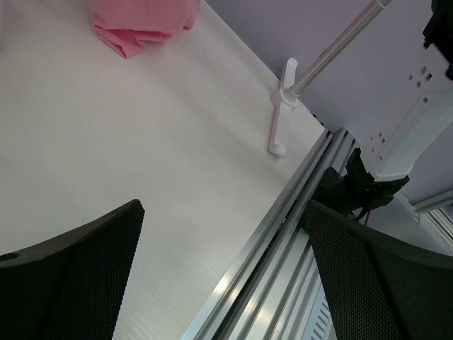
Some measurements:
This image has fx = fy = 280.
[request] what sideways move puts the gripper in line with the pink fabric @ (124, 24)?
[reply] I'd say 14.8 cm left.
[request] how far do the fingers have to go forward to get to the pink fabric @ (124, 24)
[reply] Approx. 33.4 cm.
